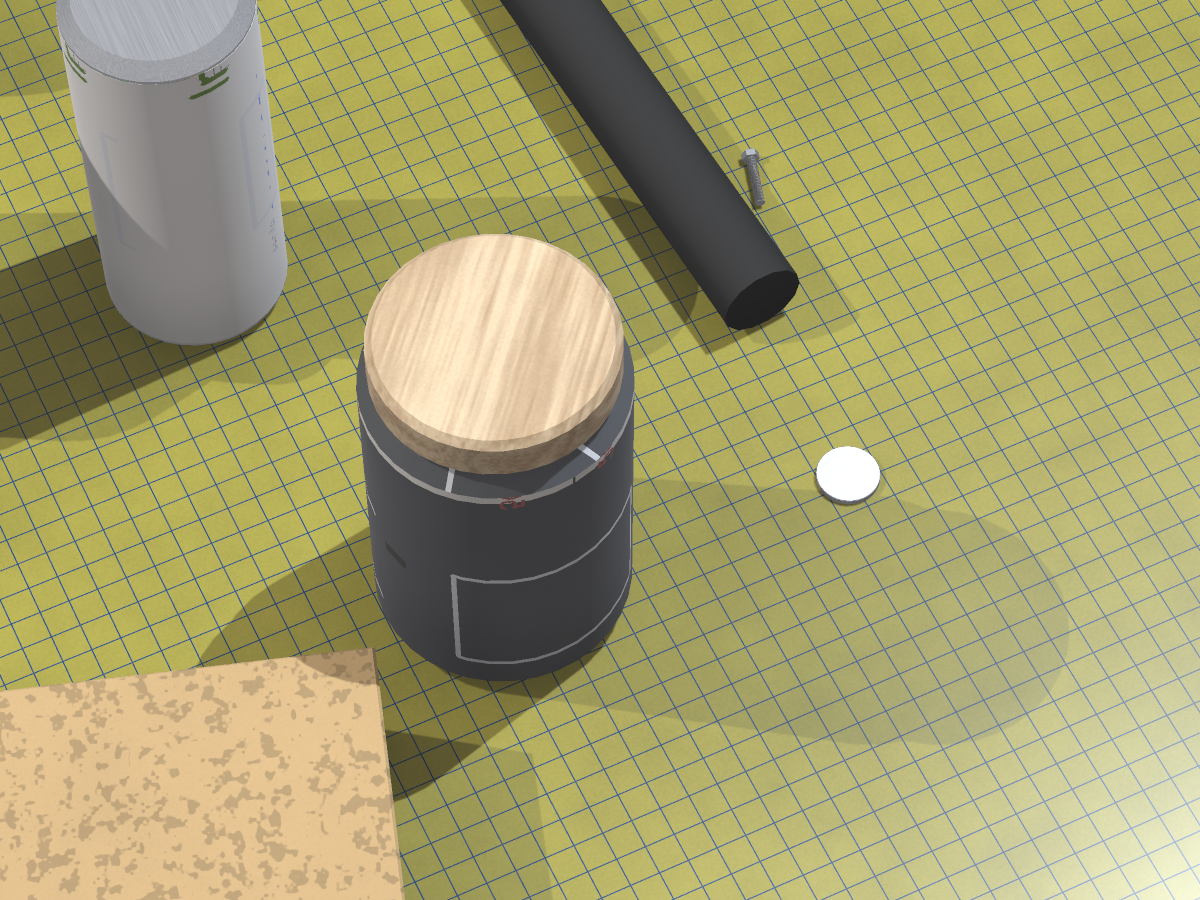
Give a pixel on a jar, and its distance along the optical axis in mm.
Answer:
(498, 456), 1006 mm

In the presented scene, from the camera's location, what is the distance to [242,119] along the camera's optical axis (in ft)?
3.559

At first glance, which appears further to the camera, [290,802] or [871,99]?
[871,99]

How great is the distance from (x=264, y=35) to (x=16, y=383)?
5.58 inches

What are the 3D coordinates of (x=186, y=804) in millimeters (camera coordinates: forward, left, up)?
(1035, 106, -91)

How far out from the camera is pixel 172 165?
1.085 meters

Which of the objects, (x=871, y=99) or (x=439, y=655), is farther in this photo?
(x=871, y=99)

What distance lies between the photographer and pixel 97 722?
1.047 m

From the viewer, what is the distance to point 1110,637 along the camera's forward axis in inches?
43.86

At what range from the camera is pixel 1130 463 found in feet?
3.752

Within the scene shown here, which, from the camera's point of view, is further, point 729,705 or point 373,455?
point 729,705

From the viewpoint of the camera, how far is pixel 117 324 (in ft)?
3.835

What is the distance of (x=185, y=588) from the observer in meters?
1.123

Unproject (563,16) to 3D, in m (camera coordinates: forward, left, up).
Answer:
(1.196, 0.011, 0.129)

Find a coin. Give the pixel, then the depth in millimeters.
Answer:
(848,475), 1139 millimeters

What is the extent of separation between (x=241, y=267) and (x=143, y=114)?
83 mm

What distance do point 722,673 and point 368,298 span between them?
6.31 inches

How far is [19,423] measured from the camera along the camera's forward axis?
115.1 centimetres

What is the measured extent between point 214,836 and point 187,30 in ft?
0.692
